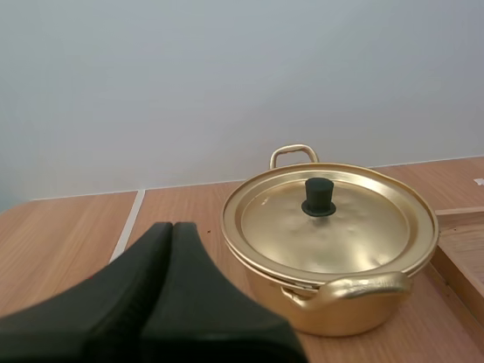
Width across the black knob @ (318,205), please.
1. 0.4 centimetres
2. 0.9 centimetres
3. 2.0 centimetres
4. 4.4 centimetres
3
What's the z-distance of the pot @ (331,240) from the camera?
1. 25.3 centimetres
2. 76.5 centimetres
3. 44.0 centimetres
1
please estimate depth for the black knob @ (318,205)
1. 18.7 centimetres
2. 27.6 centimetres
2
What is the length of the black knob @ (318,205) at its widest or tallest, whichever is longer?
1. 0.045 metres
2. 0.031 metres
2
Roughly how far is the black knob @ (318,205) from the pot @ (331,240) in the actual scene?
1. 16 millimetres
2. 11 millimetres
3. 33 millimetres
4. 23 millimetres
3
